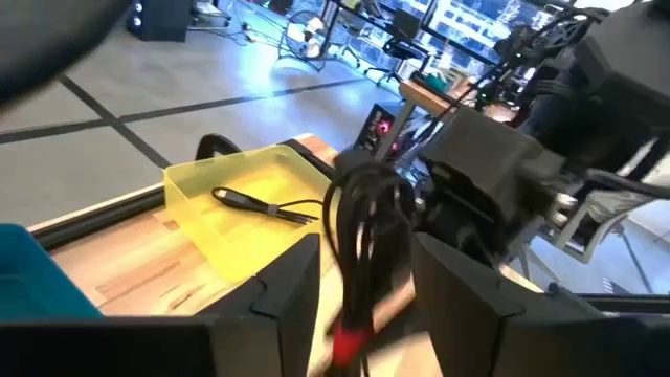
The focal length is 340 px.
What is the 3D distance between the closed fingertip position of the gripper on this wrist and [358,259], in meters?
0.040

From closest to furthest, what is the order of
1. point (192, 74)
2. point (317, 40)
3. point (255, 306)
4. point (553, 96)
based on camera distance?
point (255, 306) < point (553, 96) < point (192, 74) < point (317, 40)

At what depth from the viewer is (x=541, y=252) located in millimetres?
2579

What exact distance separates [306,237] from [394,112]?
2.628m

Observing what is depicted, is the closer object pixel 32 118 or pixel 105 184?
pixel 105 184

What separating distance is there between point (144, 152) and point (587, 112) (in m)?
2.125

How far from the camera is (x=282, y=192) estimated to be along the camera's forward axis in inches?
25.36

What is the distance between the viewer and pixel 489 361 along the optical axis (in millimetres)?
63

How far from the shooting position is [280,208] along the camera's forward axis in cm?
59.3

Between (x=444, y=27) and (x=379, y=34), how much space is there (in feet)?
2.888

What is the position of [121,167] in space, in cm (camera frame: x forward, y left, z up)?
(174.1, 111.4, 12.9)

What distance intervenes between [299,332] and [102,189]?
1.864 m

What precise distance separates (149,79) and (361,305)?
2.950 m

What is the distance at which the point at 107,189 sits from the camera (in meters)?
1.594

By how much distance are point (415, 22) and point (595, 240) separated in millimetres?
3318

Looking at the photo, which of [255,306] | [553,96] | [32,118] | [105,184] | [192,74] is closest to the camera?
[255,306]

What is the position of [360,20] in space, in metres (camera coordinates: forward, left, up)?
(4.554, -0.315, 2.313)

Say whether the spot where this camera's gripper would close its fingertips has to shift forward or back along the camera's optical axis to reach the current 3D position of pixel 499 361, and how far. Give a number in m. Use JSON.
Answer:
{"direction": "back", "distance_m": 0.050}

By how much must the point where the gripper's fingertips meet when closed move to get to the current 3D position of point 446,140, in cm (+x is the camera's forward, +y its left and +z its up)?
(5.0, -4.1, 4.3)

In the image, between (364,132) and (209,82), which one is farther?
(209,82)

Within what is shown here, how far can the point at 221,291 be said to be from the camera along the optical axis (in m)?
0.436

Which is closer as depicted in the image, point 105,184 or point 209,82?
point 105,184

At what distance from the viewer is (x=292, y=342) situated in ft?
0.224

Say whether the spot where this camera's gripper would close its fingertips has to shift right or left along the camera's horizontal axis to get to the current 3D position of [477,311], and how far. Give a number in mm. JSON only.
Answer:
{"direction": "right", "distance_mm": 17}

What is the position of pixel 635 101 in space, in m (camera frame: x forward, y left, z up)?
(0.152, -0.135, 0.041)

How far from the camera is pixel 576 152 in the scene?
181 millimetres

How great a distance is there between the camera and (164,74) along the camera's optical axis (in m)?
2.711
